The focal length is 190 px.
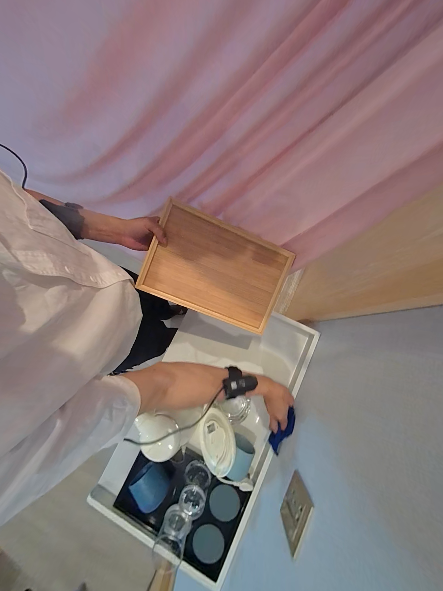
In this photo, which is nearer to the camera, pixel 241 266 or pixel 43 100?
pixel 241 266

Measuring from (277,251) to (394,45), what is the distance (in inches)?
13.29

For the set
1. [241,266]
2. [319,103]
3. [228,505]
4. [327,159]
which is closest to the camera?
[319,103]

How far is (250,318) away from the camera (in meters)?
0.489

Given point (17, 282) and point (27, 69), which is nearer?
point (17, 282)

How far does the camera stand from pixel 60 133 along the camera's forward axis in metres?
1.001

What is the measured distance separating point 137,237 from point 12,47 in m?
1.395

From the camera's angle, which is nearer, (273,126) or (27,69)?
(273,126)

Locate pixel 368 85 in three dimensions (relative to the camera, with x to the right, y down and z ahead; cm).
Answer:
(13.6, -19.5, 17.4)

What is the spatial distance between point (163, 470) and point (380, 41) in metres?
0.880

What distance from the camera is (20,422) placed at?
0.159m

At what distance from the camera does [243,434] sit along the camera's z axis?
59.4 centimetres

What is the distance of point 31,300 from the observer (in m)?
0.200

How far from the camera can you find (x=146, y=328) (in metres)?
0.580

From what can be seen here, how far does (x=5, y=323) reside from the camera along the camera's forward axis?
0.171 m

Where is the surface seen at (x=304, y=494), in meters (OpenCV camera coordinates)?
(0.160, 0.384, 0.362)

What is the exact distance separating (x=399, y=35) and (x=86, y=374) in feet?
1.411

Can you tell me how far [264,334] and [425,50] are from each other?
579 millimetres

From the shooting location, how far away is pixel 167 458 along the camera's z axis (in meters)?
0.434

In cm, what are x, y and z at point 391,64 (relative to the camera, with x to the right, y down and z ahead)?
(14.3, -19.4, 15.8)

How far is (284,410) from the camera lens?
1.521ft

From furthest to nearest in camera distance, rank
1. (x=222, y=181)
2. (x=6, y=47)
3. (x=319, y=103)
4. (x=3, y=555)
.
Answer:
(x=3, y=555), (x=6, y=47), (x=222, y=181), (x=319, y=103)

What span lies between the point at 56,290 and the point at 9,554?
2652 millimetres
